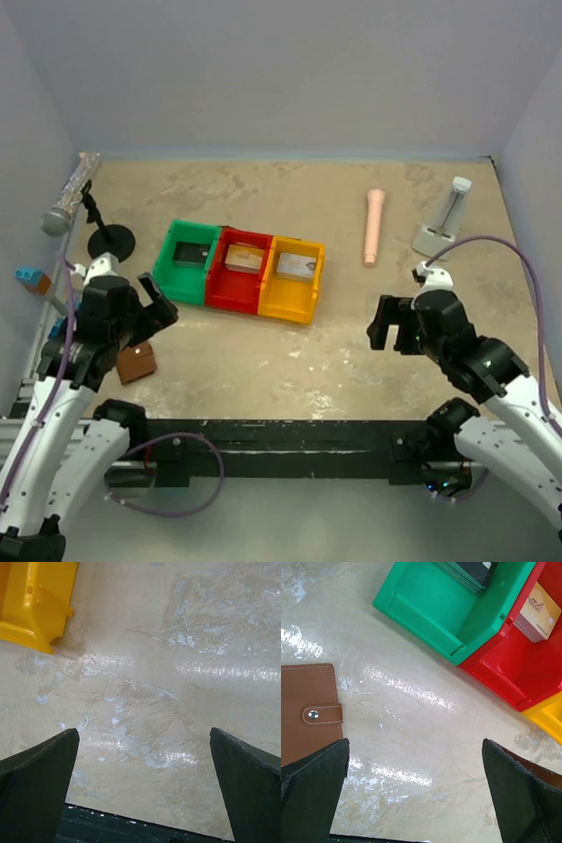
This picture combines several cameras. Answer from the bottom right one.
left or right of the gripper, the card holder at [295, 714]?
left
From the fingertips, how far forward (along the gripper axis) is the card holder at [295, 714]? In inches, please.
about 3 in
